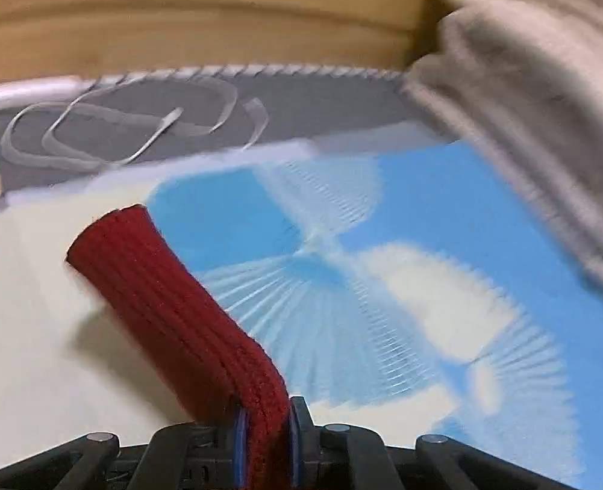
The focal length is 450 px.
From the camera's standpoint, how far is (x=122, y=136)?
426mm

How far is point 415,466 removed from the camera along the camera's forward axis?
0.084 meters

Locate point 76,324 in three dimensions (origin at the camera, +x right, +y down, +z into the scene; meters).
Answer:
(-0.150, 0.050, 0.271)

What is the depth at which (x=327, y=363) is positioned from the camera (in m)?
0.314

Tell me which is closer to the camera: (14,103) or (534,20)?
(14,103)

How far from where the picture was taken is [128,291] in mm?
152

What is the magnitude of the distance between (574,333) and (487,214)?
18.6cm

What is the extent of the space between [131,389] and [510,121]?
24.56 inches

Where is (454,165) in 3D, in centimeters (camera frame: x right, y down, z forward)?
(21.9, -11.7, 61.3)

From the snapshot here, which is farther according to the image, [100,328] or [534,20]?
[534,20]

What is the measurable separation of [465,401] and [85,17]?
55.6 centimetres

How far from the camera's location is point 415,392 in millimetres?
320

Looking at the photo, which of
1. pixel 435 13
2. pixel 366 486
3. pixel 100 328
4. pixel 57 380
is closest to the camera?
pixel 366 486

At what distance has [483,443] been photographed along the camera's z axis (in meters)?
0.303

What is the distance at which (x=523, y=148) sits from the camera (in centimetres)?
60.3

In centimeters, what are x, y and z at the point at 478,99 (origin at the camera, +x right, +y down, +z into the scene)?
(28.0, -23.5, 64.9)

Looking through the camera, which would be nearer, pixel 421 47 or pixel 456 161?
pixel 456 161

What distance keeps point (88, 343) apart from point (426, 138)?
0.551 meters

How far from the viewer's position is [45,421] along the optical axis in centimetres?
21.8

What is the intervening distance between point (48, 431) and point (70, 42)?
1.439 feet

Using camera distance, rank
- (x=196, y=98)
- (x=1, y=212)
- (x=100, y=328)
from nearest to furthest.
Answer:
(x=100, y=328)
(x=1, y=212)
(x=196, y=98)

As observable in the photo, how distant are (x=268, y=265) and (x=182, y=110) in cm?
24.0

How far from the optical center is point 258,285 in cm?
34.6
